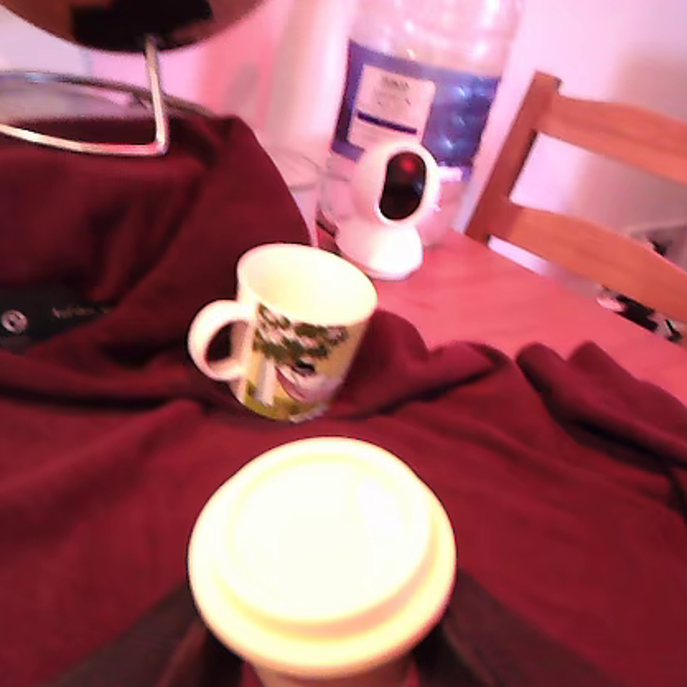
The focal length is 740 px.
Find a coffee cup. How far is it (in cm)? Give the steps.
Location: (297, 376)
Endpoints: (236, 394), (341, 259)
Size in the image = sqrt((341 - 236)^2 + (394 - 259)^2) = 171 px
True size ≈ 10.6 cm
Distance from the camera = focal length * true size / size in the image = 740 * 10.6 / 171 = 45.9 cm
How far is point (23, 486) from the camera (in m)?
0.344
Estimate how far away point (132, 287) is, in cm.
43.9
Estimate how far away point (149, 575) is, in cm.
33.0
